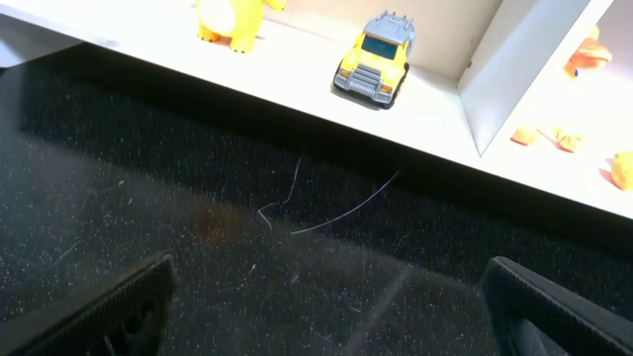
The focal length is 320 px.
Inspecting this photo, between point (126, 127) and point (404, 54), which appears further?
point (126, 127)

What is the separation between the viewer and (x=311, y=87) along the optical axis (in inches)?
12.53

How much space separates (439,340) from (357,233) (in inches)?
4.33

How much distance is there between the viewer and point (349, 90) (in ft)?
1.077

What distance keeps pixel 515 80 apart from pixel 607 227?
28.8cm

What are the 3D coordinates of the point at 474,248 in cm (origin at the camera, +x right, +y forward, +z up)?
(16.9, 32.8, -7.2)

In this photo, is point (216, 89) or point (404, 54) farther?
point (216, 89)

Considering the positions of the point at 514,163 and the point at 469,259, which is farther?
the point at 469,259

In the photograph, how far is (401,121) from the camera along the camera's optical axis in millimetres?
306

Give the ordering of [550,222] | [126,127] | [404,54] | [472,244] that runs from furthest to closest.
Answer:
[550,222], [126,127], [472,244], [404,54]

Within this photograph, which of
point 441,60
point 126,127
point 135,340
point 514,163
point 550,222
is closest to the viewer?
point 135,340

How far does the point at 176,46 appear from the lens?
32.2cm

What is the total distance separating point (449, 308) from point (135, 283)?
0.855 feet

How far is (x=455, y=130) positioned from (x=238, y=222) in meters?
0.229

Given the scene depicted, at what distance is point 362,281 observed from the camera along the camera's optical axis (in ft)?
0.880

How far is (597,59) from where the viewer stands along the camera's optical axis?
0.985ft

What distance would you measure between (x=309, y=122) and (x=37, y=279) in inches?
12.94

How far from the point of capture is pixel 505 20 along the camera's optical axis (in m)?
0.339

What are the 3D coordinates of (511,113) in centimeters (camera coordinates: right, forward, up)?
(16.6, 26.2, 5.4)

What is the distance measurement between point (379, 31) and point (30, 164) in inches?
13.41

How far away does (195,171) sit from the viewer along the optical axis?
324 mm

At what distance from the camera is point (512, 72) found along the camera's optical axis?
0.282 meters

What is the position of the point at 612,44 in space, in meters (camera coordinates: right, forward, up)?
(0.316, 0.332, 0.139)
